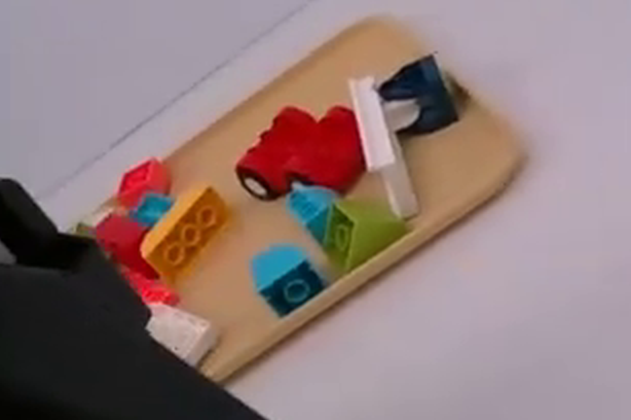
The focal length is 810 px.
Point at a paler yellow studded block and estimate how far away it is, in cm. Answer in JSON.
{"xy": [200, 213], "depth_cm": 51.9}
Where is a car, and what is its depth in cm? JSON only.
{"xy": [313, 151], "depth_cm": 48.5}
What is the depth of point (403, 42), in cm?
57.7
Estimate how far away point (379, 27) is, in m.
0.614
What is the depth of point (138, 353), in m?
0.116
